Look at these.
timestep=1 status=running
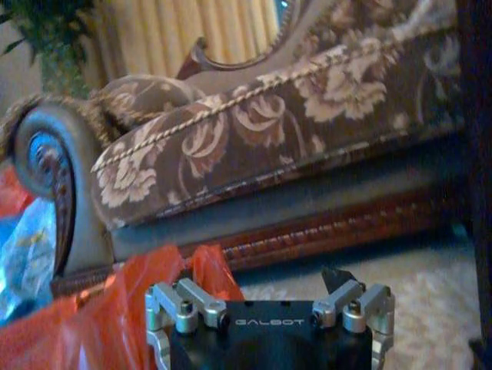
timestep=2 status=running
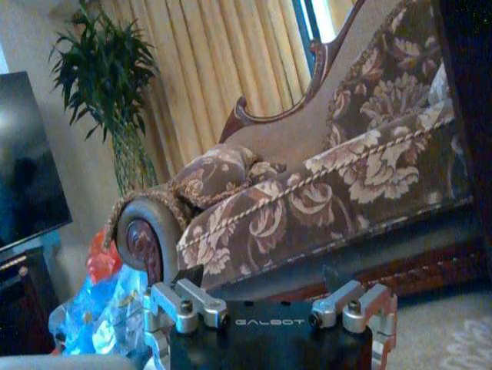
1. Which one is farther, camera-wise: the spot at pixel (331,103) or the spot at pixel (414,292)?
the spot at pixel (331,103)
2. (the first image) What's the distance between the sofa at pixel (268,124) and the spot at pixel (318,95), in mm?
approx. 129 mm
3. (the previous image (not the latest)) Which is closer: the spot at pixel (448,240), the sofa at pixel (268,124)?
the sofa at pixel (268,124)
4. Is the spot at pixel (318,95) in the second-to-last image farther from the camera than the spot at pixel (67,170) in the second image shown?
no
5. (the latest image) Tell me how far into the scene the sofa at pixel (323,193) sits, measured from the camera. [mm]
approx. 767 mm
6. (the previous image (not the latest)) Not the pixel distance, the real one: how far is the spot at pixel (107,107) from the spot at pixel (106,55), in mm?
approx. 1907 mm
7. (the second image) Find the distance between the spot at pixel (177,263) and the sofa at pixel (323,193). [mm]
approx. 630 mm
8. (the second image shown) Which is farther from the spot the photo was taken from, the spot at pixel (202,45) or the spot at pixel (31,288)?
the spot at pixel (202,45)
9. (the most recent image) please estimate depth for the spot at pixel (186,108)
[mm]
approx. 2651 mm
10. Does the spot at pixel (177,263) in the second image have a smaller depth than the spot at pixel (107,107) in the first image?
no
